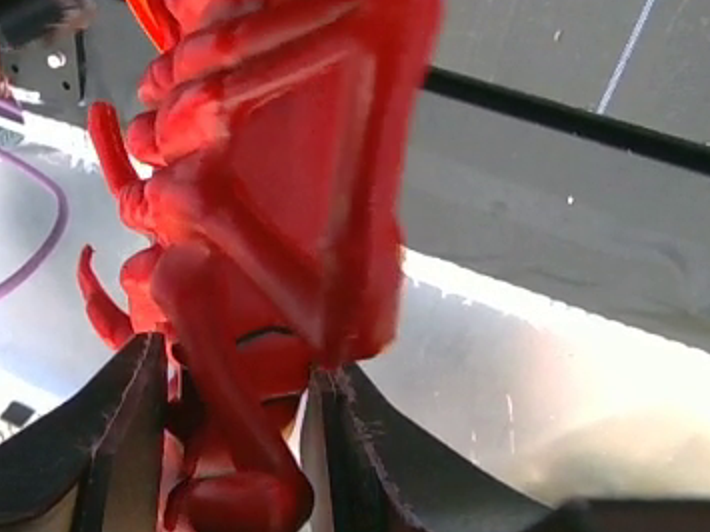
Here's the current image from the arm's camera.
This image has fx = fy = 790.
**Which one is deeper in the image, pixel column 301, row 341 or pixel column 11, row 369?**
pixel column 11, row 369

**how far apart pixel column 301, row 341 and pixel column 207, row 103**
4.2 cm

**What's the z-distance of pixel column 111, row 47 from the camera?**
46.3 cm

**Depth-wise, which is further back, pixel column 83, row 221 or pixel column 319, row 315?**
pixel column 83, row 221

